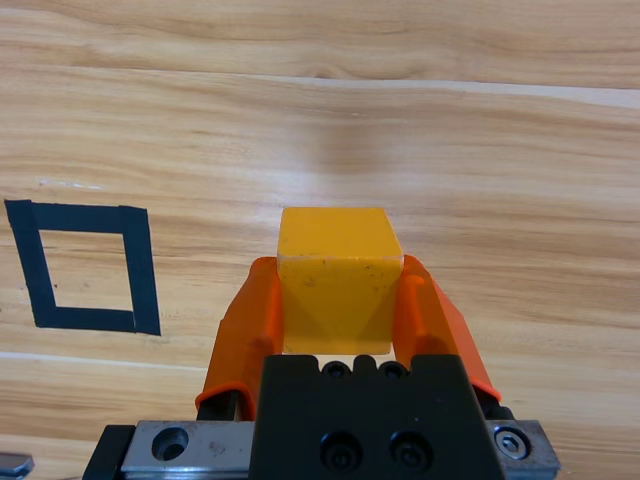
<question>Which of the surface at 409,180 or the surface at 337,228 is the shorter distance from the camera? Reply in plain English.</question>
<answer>That would be the surface at 337,228.</answer>
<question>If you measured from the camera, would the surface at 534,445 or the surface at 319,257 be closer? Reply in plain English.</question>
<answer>Closer: the surface at 534,445</answer>
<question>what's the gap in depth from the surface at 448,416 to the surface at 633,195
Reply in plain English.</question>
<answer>Roughly 0.175 metres farther from the camera.</answer>
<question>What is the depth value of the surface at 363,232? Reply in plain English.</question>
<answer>Somewhere near 0.136 metres.</answer>
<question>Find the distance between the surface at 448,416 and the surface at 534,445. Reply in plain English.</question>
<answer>roughly 0.022 metres</answer>
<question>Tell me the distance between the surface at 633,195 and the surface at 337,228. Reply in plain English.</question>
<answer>approx 0.220 metres</answer>
